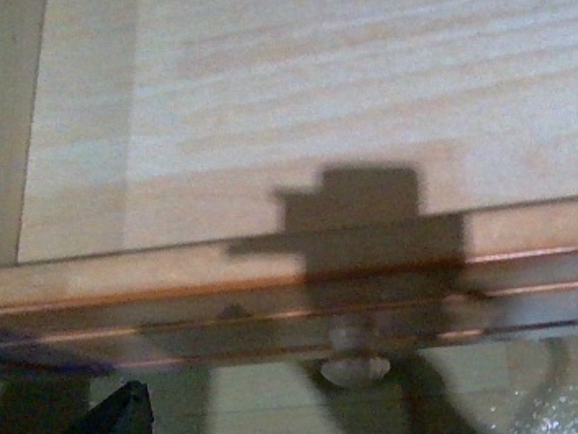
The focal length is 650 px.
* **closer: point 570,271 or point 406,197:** point 570,271
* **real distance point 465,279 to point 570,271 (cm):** 3.0
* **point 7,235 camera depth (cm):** 32.9
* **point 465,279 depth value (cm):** 18.1
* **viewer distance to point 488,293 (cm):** 20.0
